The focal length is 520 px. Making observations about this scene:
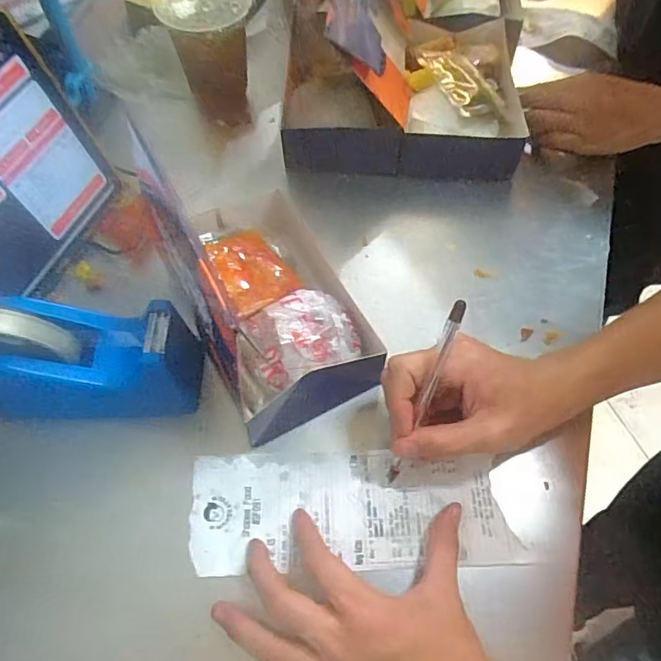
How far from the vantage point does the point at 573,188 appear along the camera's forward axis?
1.582ft

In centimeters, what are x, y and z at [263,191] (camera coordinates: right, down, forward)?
(-6.7, -13.9, 51.7)

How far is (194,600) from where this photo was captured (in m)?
0.339

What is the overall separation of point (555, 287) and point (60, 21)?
0.486m

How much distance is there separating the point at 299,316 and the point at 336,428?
0.287ft

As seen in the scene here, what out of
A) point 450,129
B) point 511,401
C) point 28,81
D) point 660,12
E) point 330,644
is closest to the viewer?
point 330,644

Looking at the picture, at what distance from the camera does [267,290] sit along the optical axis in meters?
0.393

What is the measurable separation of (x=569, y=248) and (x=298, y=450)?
29.4cm

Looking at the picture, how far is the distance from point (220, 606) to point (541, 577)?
0.683 ft

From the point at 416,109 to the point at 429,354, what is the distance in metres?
0.268

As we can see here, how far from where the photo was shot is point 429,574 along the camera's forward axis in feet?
1.017

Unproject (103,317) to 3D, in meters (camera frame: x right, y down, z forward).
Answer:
(-0.161, -0.009, 0.366)

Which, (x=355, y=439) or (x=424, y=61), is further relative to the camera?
(x=424, y=61)

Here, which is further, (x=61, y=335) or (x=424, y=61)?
(x=424, y=61)

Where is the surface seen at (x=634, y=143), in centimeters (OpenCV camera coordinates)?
(28.5, -17.5, 48.5)

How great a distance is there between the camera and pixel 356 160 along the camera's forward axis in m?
0.482

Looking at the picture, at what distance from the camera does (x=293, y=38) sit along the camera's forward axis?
45.9cm

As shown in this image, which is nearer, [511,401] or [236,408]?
[511,401]

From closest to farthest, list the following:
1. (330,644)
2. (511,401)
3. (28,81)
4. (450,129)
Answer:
(330,644) → (511,401) → (28,81) → (450,129)

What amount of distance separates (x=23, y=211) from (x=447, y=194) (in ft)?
1.183

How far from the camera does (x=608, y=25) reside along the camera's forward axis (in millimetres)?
570

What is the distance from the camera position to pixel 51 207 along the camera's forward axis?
41.1 centimetres

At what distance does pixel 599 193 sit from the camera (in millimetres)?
475
